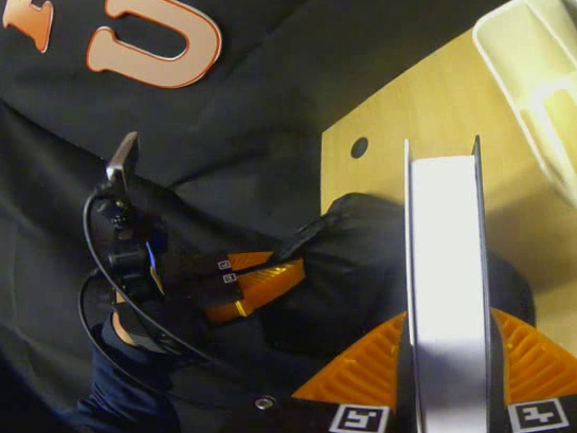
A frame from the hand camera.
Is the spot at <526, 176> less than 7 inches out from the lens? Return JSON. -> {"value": false}
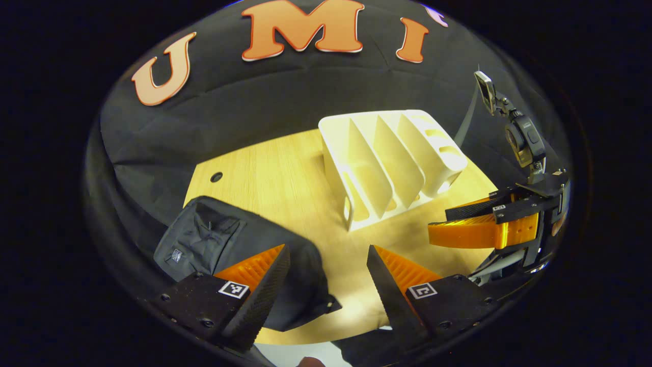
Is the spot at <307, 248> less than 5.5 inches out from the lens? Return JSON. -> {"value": false}
